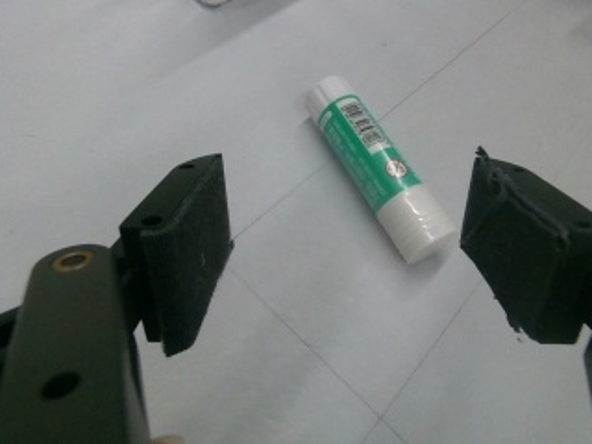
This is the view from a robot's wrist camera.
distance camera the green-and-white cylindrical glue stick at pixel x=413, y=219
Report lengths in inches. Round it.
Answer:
~7 in
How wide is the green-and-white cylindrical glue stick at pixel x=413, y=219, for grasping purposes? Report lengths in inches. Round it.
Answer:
~1 in
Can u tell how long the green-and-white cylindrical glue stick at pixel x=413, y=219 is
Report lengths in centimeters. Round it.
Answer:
~10 cm
